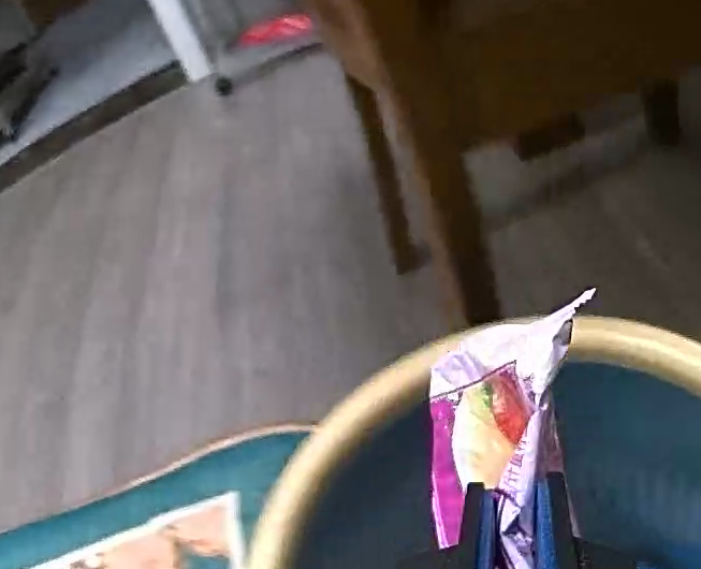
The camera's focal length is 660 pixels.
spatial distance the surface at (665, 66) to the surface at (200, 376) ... 651 mm
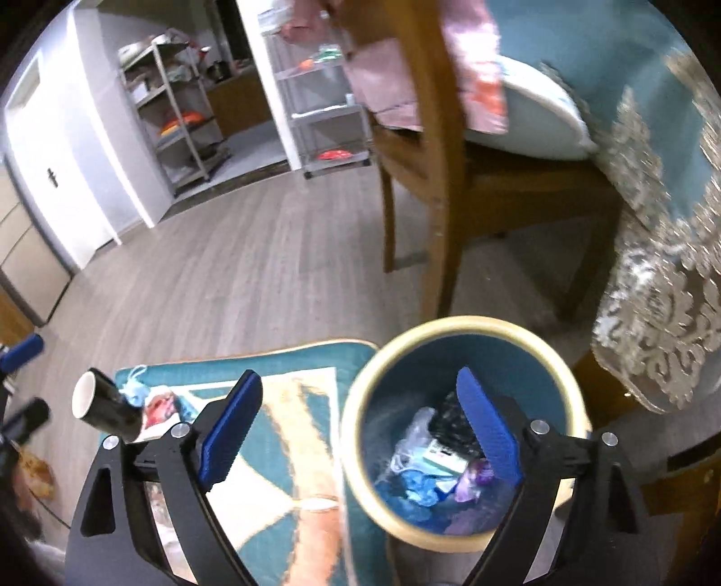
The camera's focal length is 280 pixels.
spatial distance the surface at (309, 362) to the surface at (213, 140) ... 2543 mm
